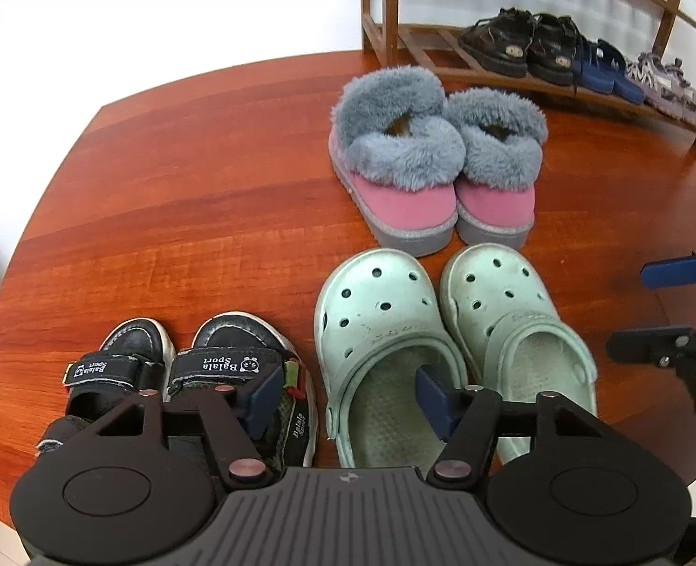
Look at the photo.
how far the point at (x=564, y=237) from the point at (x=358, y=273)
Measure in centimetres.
21.1 cm
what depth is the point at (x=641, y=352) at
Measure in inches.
5.0 in
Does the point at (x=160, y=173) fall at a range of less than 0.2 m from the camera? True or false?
false
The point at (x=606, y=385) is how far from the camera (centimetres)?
21.1 cm
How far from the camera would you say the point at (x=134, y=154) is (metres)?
0.391 m
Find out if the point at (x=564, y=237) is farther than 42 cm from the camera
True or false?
false
